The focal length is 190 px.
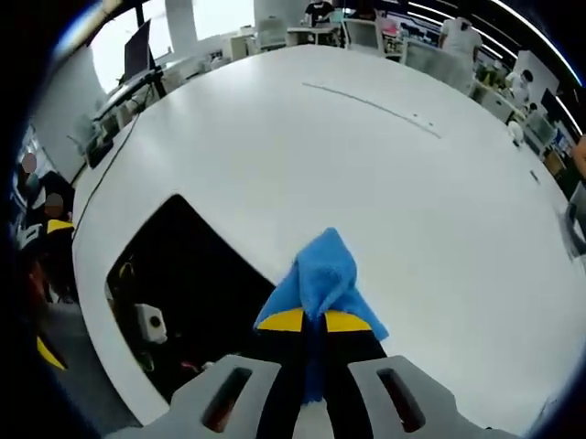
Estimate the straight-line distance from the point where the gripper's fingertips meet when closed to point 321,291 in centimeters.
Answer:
2.3

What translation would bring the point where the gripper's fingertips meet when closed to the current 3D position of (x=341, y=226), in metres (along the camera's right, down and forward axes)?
(0.021, -0.052, 0.039)

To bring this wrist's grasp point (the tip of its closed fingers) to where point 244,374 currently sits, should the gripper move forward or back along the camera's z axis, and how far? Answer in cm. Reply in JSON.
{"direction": "back", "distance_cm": 7.7}

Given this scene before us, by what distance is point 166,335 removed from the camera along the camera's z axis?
0.369 ft

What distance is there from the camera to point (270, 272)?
0.147 meters

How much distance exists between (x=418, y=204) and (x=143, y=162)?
15.97 inches

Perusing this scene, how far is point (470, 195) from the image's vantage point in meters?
0.188

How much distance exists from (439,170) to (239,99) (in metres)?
0.365

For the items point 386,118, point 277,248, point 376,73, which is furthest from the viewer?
point 376,73

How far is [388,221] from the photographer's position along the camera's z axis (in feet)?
0.554

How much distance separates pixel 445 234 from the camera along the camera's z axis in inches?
6.34

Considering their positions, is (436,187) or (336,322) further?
(436,187)

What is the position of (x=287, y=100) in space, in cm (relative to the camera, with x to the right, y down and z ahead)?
(-3.1, -21.5, 29.1)

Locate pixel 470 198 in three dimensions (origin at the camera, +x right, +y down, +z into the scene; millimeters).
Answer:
(219, -31, 185)

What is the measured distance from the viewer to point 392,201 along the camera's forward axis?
0.592ft

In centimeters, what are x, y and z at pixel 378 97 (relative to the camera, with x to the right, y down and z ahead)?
(15.0, -25.2, 31.0)

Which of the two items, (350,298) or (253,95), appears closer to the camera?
(350,298)

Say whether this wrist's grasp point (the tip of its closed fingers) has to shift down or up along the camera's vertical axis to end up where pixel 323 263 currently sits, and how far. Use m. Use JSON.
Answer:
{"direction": "up", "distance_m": 0.030}

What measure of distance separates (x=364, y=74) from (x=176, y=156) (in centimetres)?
49.9

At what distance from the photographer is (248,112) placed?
0.899 ft

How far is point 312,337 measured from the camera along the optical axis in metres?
0.090

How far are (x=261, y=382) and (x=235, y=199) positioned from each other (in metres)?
0.166

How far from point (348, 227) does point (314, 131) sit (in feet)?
0.482

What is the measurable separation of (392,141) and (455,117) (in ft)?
0.971

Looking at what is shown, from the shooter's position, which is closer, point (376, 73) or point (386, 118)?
point (386, 118)

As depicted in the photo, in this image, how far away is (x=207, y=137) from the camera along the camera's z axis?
9.55 inches

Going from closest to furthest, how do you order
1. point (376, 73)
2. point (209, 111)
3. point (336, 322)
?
point (336, 322) < point (209, 111) < point (376, 73)
